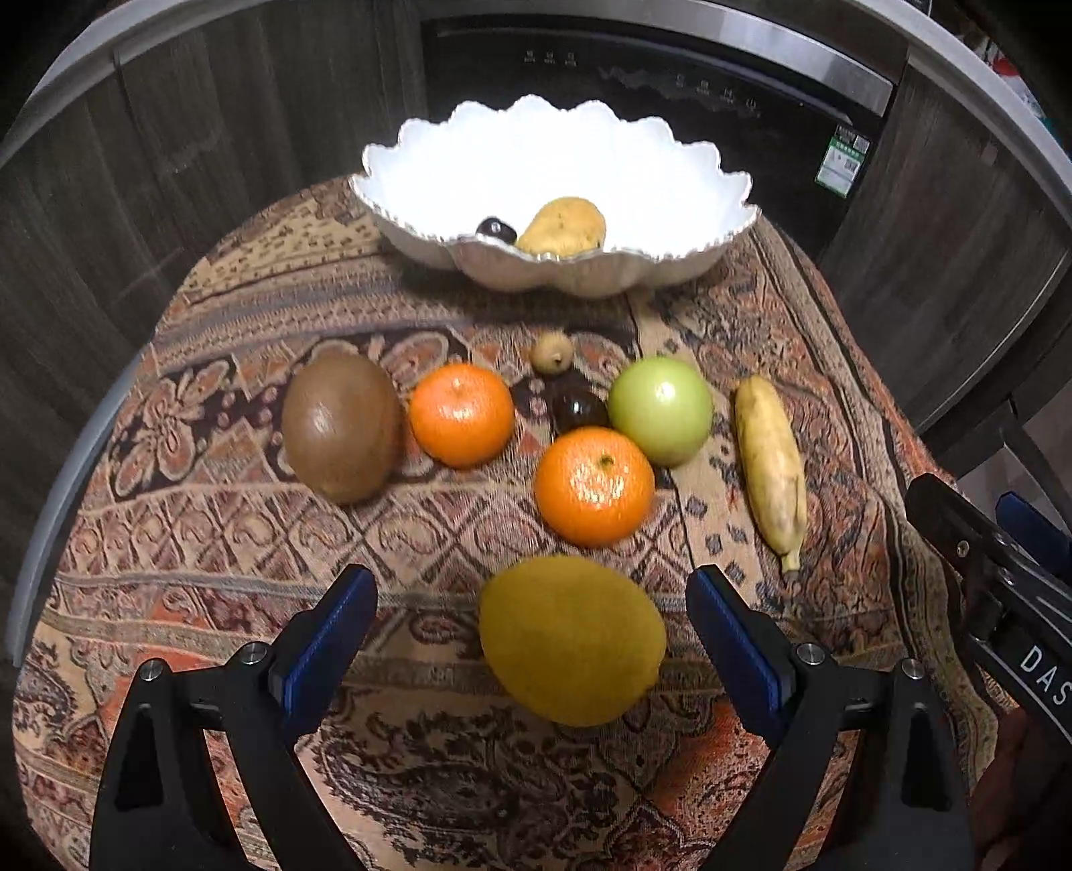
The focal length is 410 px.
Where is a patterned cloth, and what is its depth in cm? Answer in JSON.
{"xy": [199, 543], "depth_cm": 15.9}
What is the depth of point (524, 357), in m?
0.22
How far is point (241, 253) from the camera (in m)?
0.28
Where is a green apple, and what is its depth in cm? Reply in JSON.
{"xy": [660, 403], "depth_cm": 16.1}
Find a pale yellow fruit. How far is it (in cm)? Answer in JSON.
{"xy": [772, 461], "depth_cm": 16.6}
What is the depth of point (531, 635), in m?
0.11
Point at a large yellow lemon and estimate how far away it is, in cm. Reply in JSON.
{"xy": [571, 636], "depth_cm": 10.6}
